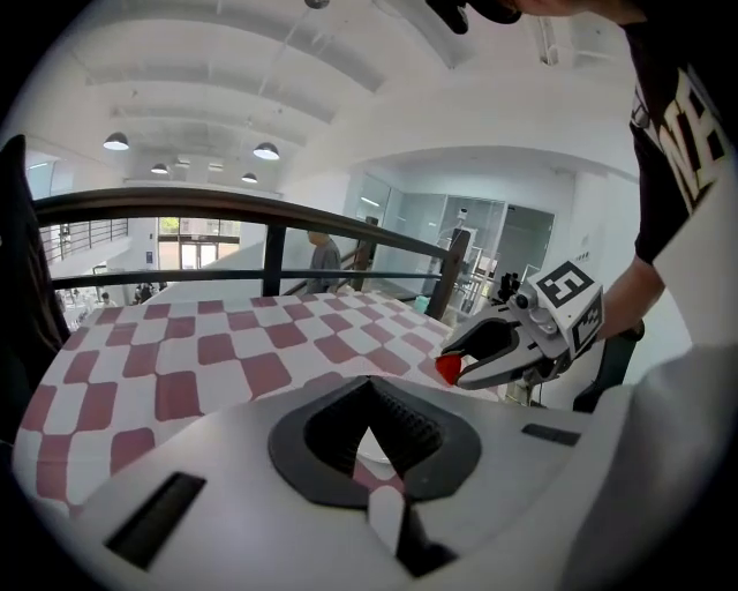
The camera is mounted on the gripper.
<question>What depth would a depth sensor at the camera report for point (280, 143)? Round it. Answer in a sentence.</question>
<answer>The estimated depth of point (280, 143) from the camera is 3.5 m.</answer>
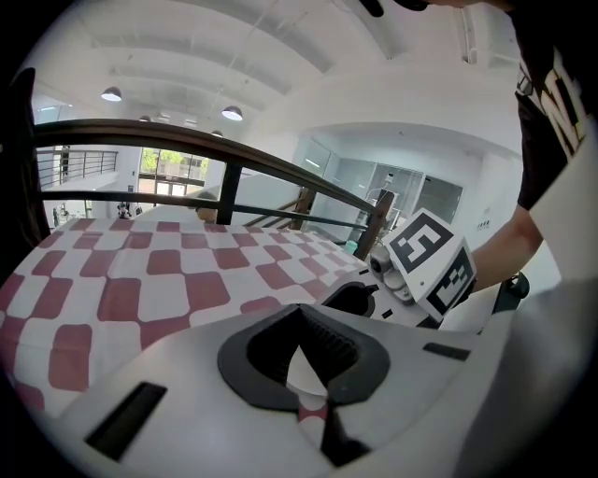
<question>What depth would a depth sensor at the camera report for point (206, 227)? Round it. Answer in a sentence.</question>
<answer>The estimated depth of point (206, 227) from the camera is 0.4 m.</answer>
